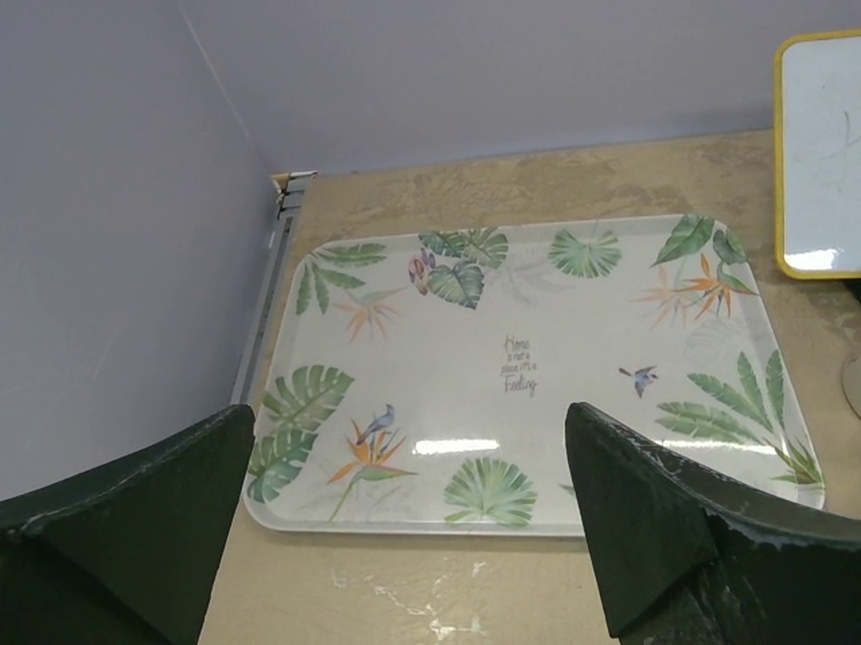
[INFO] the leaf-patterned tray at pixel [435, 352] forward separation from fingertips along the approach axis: 9.1 inches
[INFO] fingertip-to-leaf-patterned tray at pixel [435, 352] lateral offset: Right 0.3 inches
